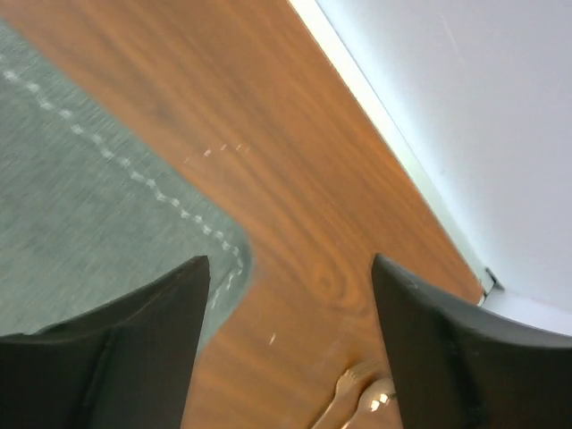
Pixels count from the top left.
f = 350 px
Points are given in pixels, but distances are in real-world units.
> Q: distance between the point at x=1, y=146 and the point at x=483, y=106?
36 cm
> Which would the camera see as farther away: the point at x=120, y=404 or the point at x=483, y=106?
The point at x=483, y=106
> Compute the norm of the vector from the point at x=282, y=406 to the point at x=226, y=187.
23 cm
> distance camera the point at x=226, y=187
30 cm
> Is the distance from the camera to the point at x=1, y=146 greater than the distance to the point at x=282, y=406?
No
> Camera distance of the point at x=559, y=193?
33 cm
